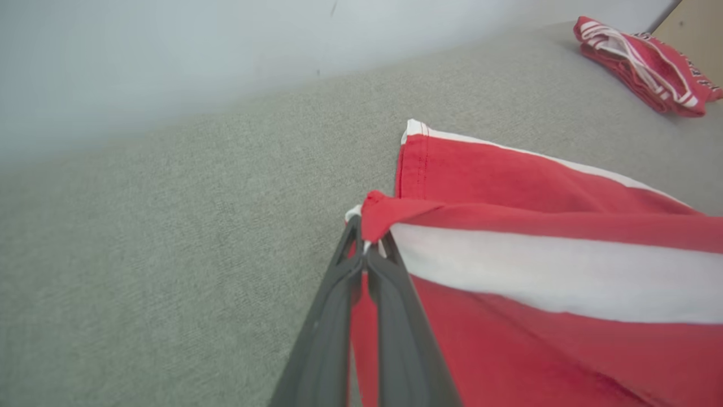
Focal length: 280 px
How far off is the surface at (311, 245) from whoever took this picture in centimetres?
=> 17.4 centimeters.
Checking: how far is the surface at (550, 19) from my camera right now in centimetres?
=> 59.8 centimeters.
Depth to the surface at (215, 356), please. Give it in centimetres.
=> 13.9 centimeters.
Tell me how much more distant the surface at (605, 59) is than the surface at (184, 335). Give it in centimetres.
=> 19.6 centimeters.
Find the distance between the surface at (638, 208) and the camera. Give it in centimetres.
=> 21.3 centimeters.
Give me the range from the camera to the surface at (279, 316). Give it in centimetres.
=> 15.2 centimeters.
